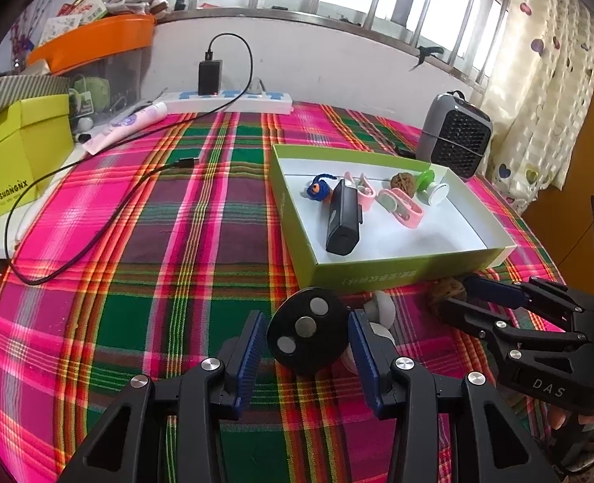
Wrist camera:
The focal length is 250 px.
[request] What's the depth to the spot at pixel column 391, row 321?
a) 7.4 cm b) 13.2 cm
[reply] b
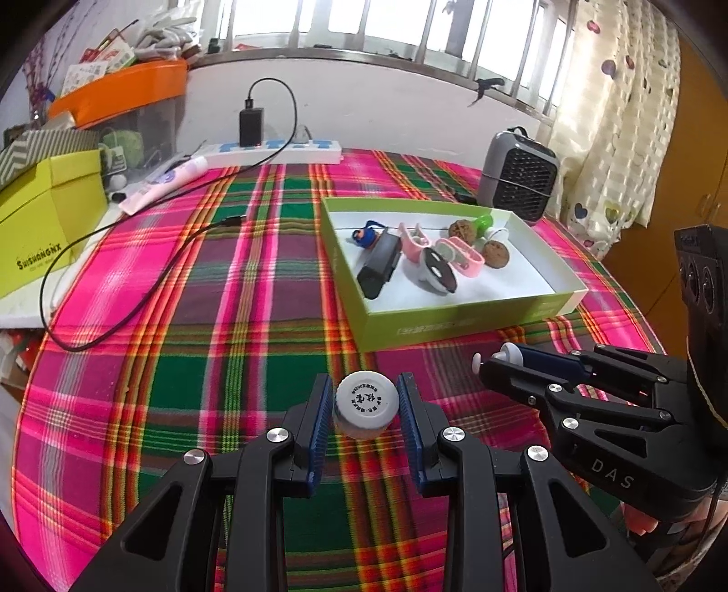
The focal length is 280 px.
[request] What's the depth to the spot at pixel column 368, row 74?
a) 14.2 cm b) 20.7 cm c) 30.1 cm d) 43.9 cm
[reply] d
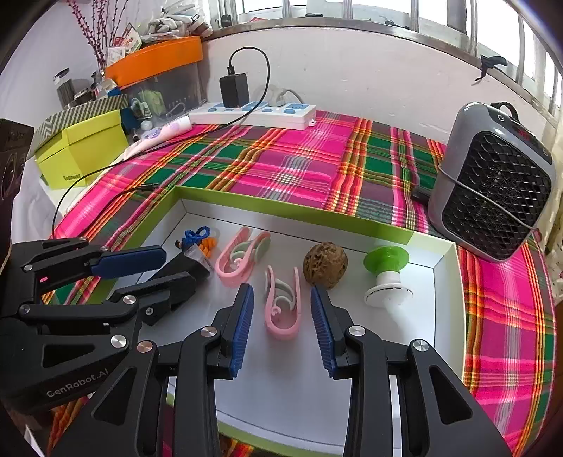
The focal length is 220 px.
[request] What's the depth to the spot at pixel column 241, row 208?
a) 8.2 cm b) 17.1 cm
[reply] b
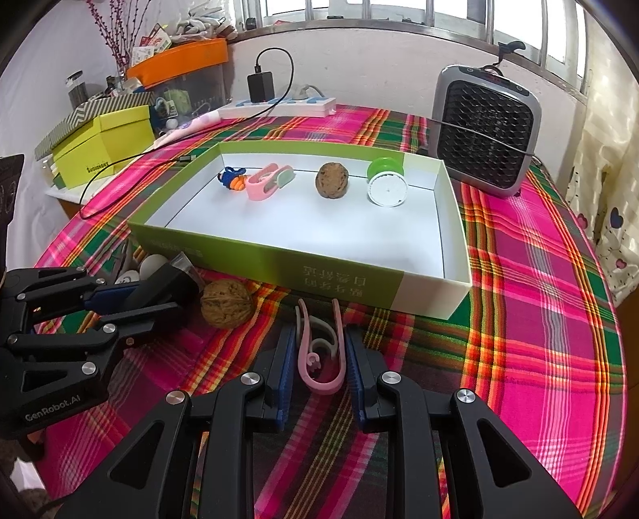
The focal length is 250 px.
[request] What's the depth to the spot at pixel column 288, row 128?
a) 24.3 cm b) 16.6 cm c) 35.7 cm d) 11.3 cm
[reply] c
